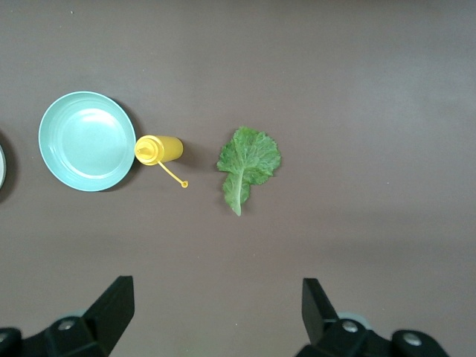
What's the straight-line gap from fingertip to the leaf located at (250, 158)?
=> 42.4 cm
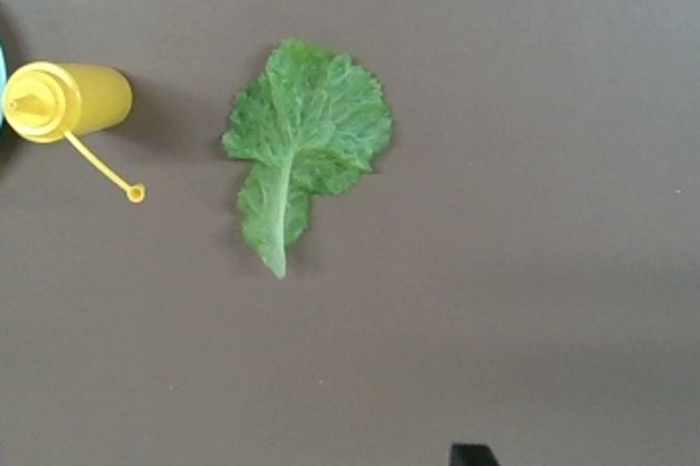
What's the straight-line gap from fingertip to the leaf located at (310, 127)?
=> 42.3 cm
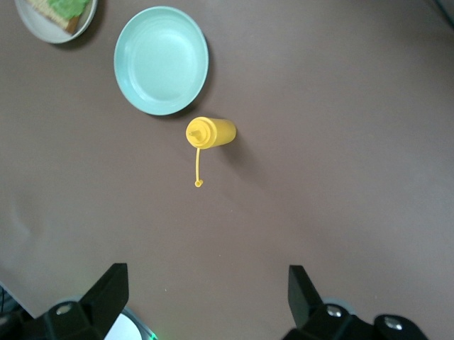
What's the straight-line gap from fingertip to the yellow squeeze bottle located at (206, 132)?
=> 26.0 cm
